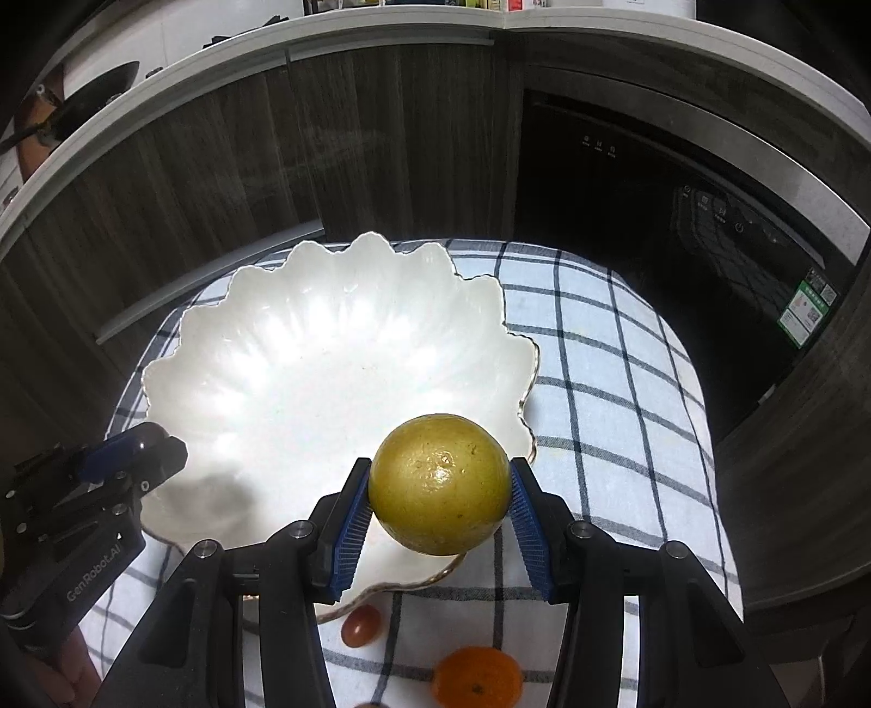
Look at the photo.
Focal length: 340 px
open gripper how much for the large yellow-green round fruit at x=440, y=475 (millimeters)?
42 millimeters

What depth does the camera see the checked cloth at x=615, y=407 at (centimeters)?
23.0 centimeters

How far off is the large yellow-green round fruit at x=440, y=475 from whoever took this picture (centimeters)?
8.7 centimeters

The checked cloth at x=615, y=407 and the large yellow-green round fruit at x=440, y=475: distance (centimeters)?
19.5 centimeters

